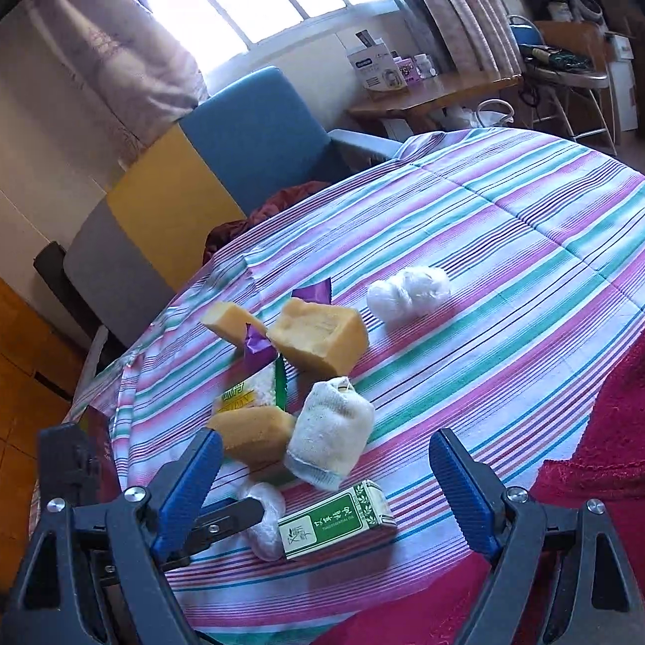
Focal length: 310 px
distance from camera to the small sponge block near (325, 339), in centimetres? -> Roughly 24.6 centimetres
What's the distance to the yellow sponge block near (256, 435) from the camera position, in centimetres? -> Roughly 20.8 centimetres
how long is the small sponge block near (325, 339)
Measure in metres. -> Roughly 0.087 metres
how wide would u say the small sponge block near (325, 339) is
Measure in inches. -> Roughly 2.3 inches
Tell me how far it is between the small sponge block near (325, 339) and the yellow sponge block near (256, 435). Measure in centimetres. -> Roughly 9.3 centimetres
